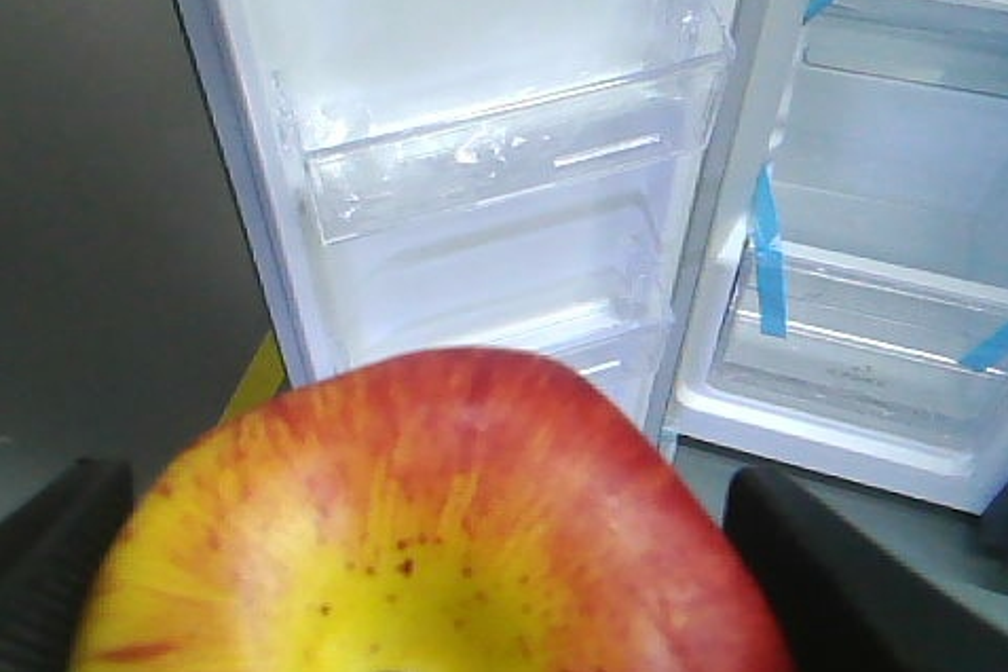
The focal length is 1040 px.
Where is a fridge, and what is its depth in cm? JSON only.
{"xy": [713, 106], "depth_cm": 71.8}
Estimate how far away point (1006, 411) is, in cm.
109.1
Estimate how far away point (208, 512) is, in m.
0.095
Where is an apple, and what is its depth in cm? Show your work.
Position in the image: (425, 588)
Edge pixels: (94, 584), (753, 584)
Apparent span = 753 − 94 = 659 px
Actual span ≈ 5.9 cm
Distance from the camera = focal length × actual span ÷ apparent span = 1040 × 5.9 ÷ 659 = 9.3 cm
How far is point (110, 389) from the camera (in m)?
1.423
